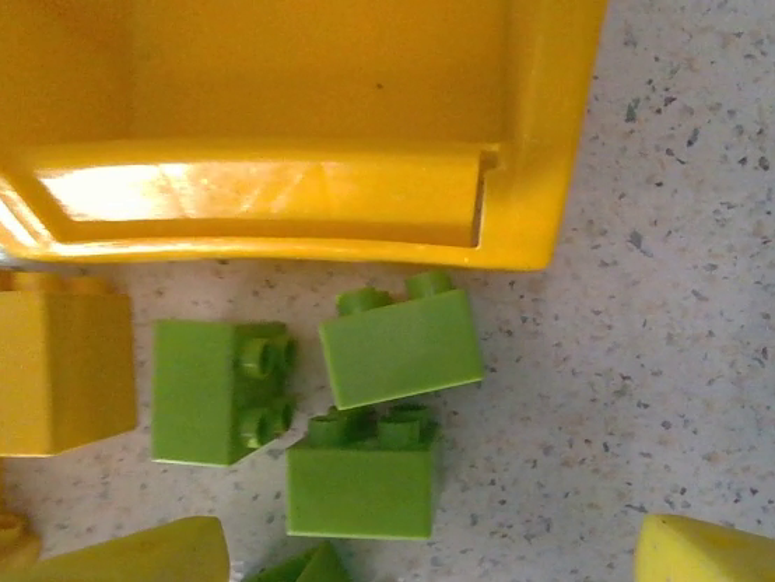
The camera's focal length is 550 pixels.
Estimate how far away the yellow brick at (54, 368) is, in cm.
13.2
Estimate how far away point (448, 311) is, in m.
0.112
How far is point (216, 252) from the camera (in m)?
0.116
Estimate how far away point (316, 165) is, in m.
0.102
